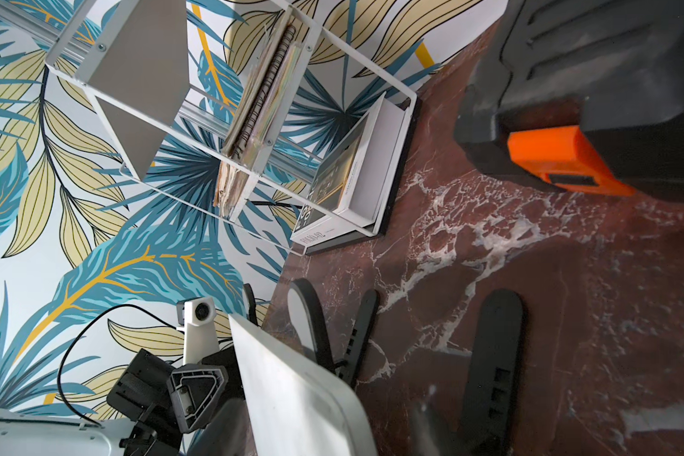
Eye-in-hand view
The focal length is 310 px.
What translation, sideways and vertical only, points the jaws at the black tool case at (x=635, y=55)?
10.5 cm to the right, 9.3 cm up
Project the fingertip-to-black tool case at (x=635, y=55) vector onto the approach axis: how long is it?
5.8 cm
